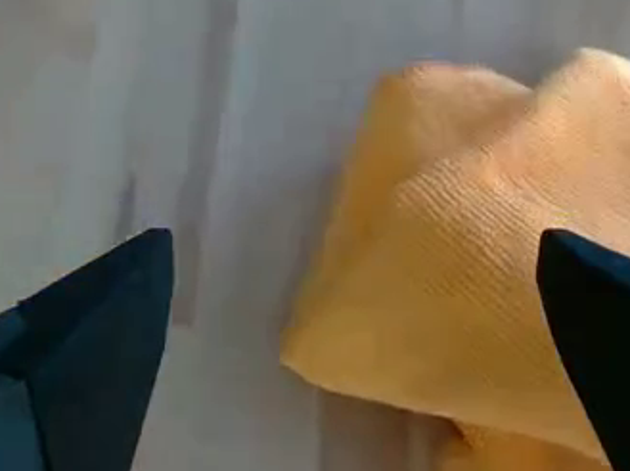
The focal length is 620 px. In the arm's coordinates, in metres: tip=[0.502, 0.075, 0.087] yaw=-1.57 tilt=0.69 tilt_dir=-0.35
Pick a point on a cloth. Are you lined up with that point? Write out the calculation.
Cloth: at (483, 257)
Going straight down, the gripper lands at: (264, 292)
Error right in the image ≈ 0.038 m
Error up in the image ≈ 0.004 m
Image right, in the arm's axes = (cos(yaw), sin(yaw)) = (cos(-1.57), sin(-1.57)) = (0.001, -1.000)
Image up, in the arm's axes = (-sin(yaw), cos(yaw)) = (1.000, 0.001)
Move = error right · image right + error up · image up = 0.038 · (0.001, -1.000) + 0.004 · (1.000, 0.001) = (0.004, -0.038) m
New position = tip + move = (0.502, 0.075) + (0.004, -0.038) = (0.506, 0.037) m
Length of the move = √(0.004² + (-0.038)²) = 0.038 m
Lined up (within 0.02 m)? 0.038 ≥ 0.02, so no
